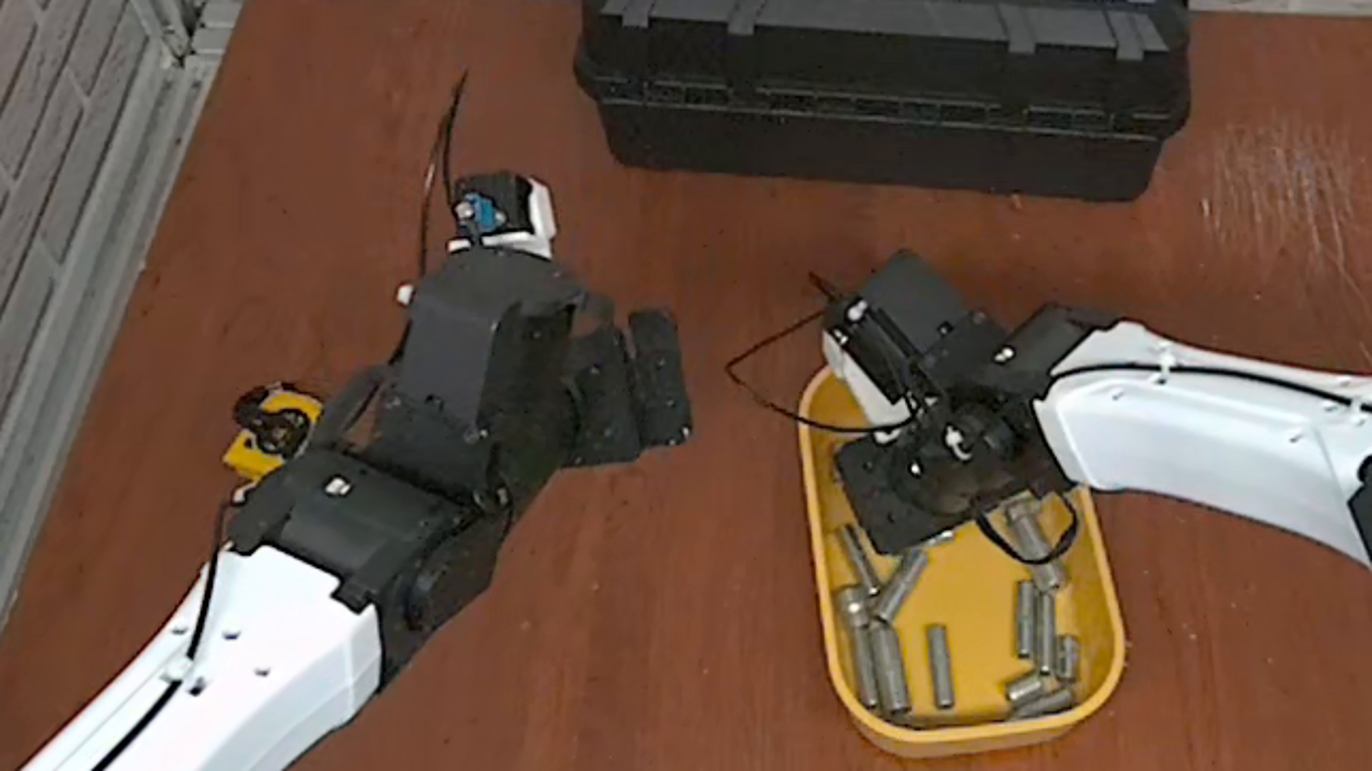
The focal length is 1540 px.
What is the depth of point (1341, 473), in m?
0.554
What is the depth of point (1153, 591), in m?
0.938
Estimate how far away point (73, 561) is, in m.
0.947
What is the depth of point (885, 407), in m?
0.791
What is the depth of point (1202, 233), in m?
1.110
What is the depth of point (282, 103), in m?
1.177
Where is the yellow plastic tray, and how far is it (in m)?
(942, 642), 0.905 m
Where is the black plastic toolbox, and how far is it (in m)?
(787, 9), 1.005 m
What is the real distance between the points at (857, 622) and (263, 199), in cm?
53.9
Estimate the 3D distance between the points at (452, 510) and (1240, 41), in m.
0.831
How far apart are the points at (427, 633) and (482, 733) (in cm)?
32.1
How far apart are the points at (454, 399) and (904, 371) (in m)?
0.249
